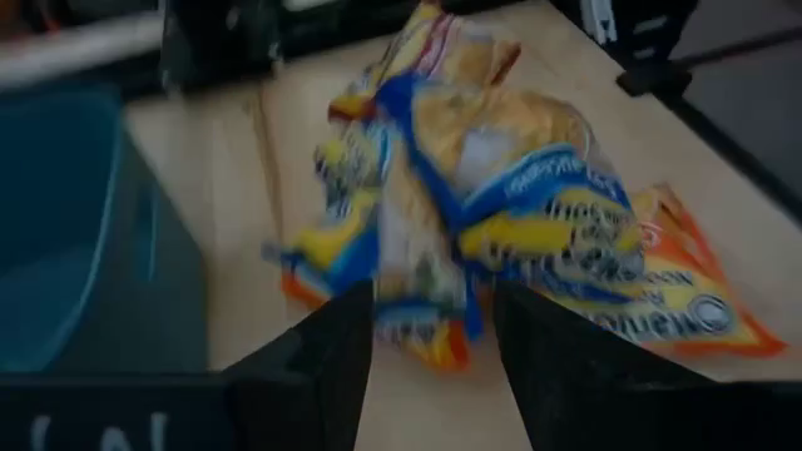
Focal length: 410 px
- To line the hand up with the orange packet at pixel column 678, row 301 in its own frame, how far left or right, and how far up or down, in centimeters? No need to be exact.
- 13 cm right and 5 cm down
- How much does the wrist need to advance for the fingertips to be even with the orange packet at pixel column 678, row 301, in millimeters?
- 83 mm
